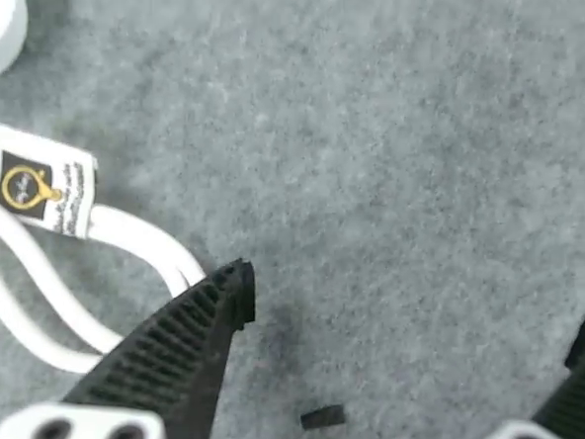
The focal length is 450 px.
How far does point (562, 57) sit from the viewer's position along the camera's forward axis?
0.516ft

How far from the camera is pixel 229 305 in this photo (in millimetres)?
115

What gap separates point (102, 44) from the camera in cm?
13.6

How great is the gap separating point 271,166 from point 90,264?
6.1 cm

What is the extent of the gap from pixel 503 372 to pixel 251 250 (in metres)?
0.088

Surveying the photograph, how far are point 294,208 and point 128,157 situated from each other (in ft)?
0.173

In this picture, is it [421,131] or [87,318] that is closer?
[87,318]

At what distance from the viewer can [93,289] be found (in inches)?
5.12

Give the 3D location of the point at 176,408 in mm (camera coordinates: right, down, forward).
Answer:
(-21, 34, 81)

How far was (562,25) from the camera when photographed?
0.520ft

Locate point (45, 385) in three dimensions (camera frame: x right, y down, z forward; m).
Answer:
(-0.070, 0.047, 0.126)

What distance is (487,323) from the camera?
0.477 ft

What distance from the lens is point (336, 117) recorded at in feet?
0.475

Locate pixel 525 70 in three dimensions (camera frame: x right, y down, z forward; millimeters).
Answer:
(79, -51, 155)

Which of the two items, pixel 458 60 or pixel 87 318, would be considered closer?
pixel 87 318

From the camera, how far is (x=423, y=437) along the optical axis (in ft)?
0.460

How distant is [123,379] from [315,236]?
0.072 meters

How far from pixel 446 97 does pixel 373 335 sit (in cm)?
8.1

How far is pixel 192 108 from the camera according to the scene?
0.454 ft

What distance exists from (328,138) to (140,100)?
6.0 cm
